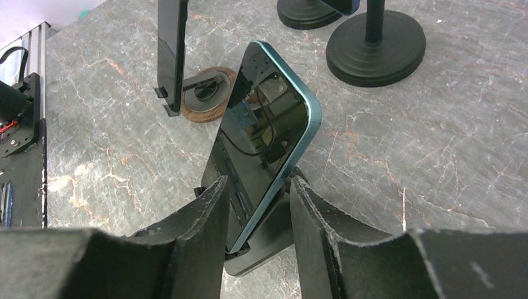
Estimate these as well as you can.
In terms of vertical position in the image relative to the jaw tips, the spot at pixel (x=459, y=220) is further down.
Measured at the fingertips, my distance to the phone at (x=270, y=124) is 32 mm.
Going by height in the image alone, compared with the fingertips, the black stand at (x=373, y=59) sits higher.
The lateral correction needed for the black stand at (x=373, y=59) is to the right.
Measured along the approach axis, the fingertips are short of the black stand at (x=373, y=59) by 194 mm.
